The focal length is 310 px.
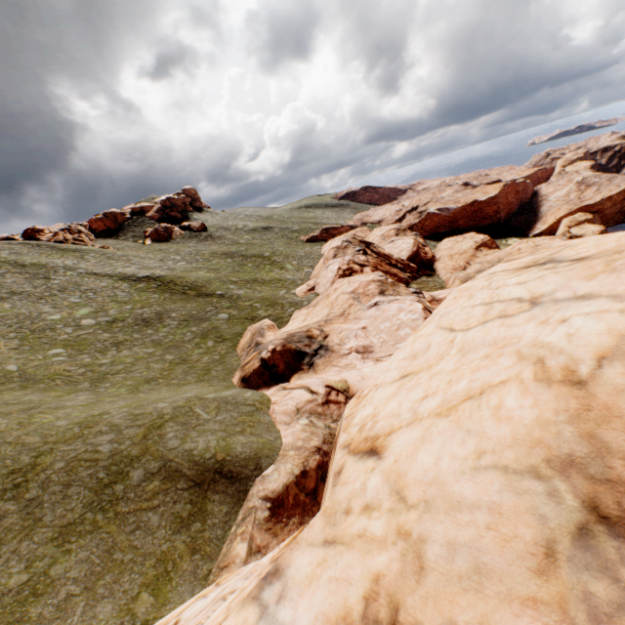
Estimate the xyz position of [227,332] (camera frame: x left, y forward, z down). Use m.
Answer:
(8.96, 32.75, 2.10)

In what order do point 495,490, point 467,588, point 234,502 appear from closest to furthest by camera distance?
1. point 467,588
2. point 495,490
3. point 234,502

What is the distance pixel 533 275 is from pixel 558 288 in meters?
0.84

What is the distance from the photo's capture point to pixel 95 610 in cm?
941

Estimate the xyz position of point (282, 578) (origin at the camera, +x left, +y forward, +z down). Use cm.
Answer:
(30, 316, 269)

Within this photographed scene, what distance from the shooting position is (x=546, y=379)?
315 cm

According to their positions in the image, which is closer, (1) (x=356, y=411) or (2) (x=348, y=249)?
(1) (x=356, y=411)

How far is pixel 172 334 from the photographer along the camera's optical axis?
1246 inches

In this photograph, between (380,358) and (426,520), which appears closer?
(426,520)

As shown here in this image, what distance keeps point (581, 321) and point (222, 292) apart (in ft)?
134

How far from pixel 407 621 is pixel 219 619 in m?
3.54

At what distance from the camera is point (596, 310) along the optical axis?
11.3ft

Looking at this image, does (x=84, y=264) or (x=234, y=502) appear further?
(x=84, y=264)

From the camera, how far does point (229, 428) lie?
55.9 feet

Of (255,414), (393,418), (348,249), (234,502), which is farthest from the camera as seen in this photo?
(348,249)

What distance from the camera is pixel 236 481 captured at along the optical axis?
1423cm

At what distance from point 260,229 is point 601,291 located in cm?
7839

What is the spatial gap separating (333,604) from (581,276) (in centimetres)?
479

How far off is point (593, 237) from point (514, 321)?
361cm

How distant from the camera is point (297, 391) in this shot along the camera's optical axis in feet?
67.1

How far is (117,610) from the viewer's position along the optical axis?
9.55 meters

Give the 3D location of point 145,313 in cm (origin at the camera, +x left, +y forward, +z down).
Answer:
(1857, 3466, 16)

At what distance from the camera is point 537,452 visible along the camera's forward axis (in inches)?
109
